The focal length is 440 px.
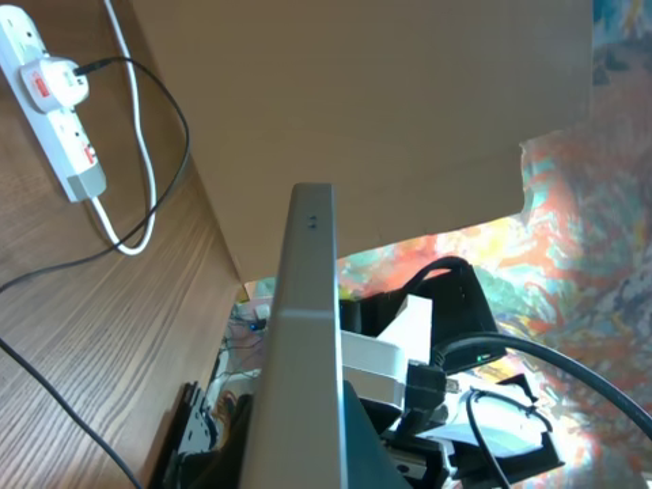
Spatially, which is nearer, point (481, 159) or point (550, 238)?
point (481, 159)

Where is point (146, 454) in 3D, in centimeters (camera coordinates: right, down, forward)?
(-2.6, 3.0, 6.1)

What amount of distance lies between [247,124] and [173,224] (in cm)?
26.3

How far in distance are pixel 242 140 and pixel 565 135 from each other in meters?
2.095

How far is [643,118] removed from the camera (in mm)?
2330

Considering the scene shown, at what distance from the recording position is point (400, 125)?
0.875 metres

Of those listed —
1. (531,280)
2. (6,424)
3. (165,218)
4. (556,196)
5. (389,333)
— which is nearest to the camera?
(389,333)

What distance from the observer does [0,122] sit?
1.351 feet

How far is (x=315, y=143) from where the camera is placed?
2.908 feet

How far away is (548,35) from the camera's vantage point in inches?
32.00

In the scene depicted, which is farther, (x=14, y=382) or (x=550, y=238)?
(x=550, y=238)

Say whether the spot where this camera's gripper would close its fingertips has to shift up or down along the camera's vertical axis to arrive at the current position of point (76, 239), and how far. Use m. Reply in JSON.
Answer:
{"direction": "up", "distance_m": 0.039}

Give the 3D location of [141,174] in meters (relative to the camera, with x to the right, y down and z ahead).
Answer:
(-0.286, -0.109, 0.671)

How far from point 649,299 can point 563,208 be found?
88.1cm

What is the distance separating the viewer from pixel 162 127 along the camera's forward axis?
78.4 centimetres

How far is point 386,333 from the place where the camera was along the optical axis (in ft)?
0.569

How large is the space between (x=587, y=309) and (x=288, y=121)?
2.674 metres

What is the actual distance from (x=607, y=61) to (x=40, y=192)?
2598 millimetres

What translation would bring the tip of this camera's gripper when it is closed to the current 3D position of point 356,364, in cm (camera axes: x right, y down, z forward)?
(1.6, 0.9, 6.2)

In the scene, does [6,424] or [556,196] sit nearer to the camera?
[6,424]

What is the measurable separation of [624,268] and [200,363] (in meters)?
2.795

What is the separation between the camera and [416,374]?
0.537 feet

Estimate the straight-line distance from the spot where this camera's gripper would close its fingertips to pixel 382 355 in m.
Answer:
0.071

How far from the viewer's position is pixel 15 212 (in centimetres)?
40.6

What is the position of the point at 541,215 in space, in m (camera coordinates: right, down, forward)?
(1.223, -0.166, 2.551)

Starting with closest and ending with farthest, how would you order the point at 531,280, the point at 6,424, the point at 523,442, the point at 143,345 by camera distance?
the point at 6,424
the point at 523,442
the point at 143,345
the point at 531,280

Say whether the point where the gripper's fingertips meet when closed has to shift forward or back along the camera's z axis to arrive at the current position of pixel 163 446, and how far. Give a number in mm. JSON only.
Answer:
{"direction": "back", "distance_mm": 30}
